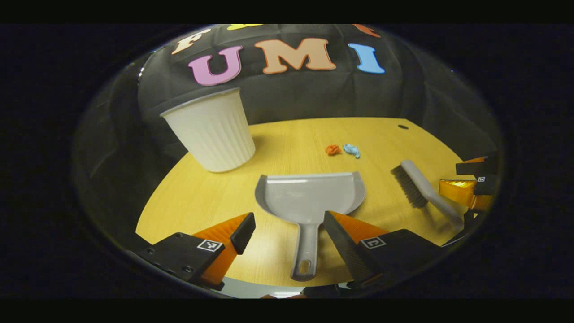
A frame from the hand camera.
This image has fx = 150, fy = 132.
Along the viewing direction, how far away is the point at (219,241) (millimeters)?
81
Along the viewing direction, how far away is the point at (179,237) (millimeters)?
65
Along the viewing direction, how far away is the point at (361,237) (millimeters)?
80
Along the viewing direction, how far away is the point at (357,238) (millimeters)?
80
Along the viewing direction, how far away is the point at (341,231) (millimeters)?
96
